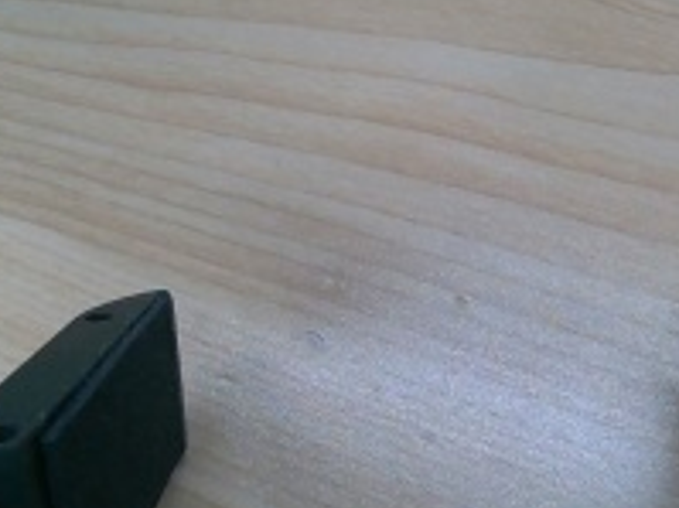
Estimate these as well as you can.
What's the distance from my viewpoint to the spot at [568, 349]?
Options: 0.9 in | 4.1 in | 1.9 in | 0.4 in
4.1 in
Depth comparison between the spot at [15, 32] and the spot at [76, 465]: which is farther?
Options: the spot at [15, 32] | the spot at [76, 465]
the spot at [15, 32]
Can you measure the spot at [417, 332] to the spot at [15, 32]?
Options: 2.2 in | 1.3 in | 6.6 in | 3.8 in
3.8 in
